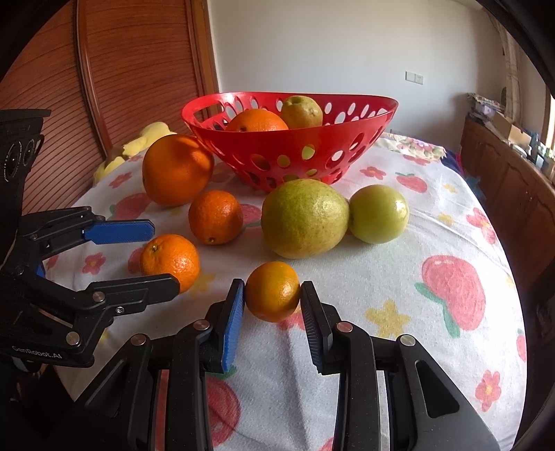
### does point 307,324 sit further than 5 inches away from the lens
No

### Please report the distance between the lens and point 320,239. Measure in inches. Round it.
5

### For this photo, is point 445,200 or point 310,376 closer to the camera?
point 310,376

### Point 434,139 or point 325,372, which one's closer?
point 325,372

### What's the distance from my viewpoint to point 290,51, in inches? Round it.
56

